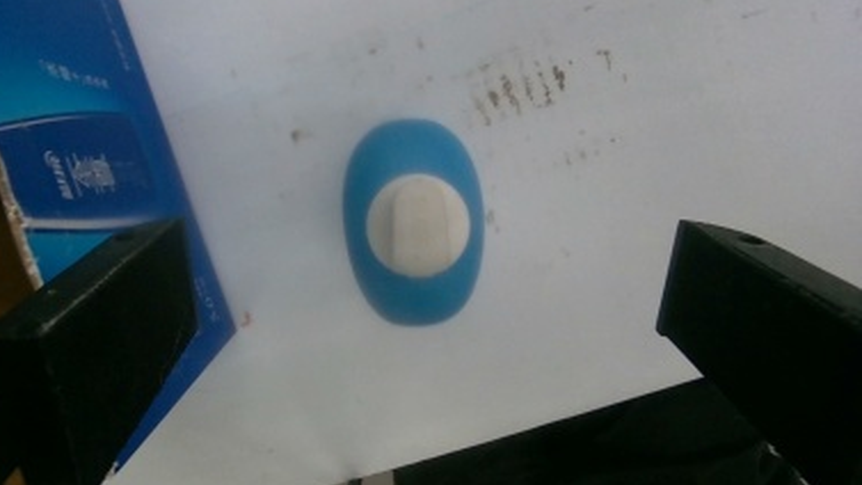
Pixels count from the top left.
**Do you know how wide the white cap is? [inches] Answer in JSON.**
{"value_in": 1.2}

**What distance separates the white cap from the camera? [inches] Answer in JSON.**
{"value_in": 5.8}

